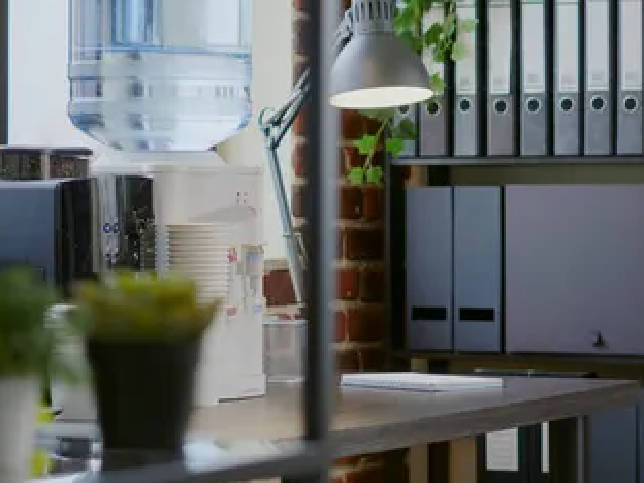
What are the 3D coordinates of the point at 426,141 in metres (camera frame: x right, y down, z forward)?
(0.22, -0.21, 4.39)

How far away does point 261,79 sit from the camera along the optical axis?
418cm

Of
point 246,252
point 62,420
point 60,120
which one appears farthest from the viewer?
point 60,120

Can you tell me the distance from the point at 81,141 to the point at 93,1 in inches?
10.5

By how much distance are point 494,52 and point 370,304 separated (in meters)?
0.61

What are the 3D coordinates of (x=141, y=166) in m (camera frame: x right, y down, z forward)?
(-0.26, -0.11, 3.05)

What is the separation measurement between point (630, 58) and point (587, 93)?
112mm

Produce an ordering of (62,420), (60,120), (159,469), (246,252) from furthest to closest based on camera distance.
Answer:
(60,120)
(246,252)
(62,420)
(159,469)

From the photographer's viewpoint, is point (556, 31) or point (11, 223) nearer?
point (11, 223)

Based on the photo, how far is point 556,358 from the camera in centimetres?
433

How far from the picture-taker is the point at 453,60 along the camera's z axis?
14.2ft

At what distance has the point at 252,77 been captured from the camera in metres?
4.18

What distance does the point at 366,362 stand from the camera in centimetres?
448

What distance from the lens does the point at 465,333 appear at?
437 cm

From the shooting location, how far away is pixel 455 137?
4366 mm

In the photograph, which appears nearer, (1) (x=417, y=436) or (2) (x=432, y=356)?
(1) (x=417, y=436)

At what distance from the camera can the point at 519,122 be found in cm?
430

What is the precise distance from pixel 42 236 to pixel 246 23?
1481mm

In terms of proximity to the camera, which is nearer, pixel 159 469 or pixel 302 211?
pixel 159 469

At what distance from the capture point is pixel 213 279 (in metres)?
2.89

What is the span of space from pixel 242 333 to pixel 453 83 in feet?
5.06

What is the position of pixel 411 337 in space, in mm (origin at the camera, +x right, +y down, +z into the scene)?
(189, 202, 4403)

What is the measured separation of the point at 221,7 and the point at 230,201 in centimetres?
101
